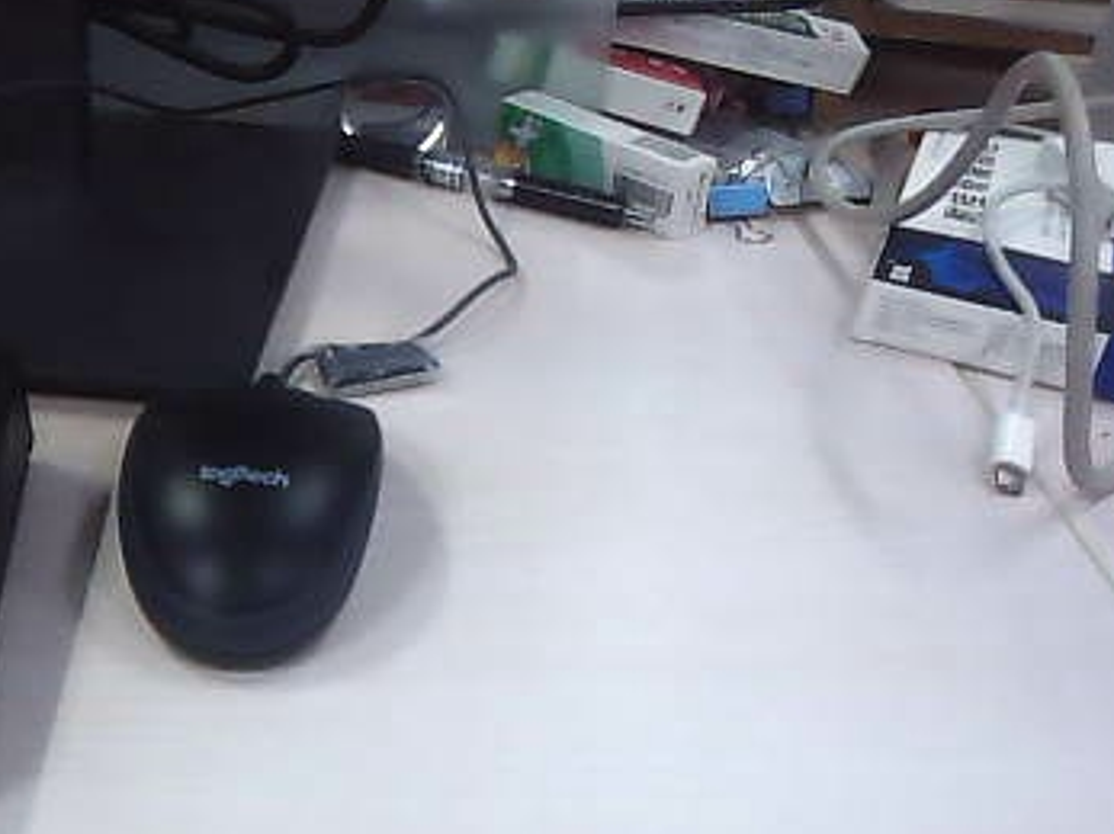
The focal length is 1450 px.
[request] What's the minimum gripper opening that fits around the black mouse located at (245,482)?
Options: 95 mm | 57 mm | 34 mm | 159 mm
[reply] 57 mm
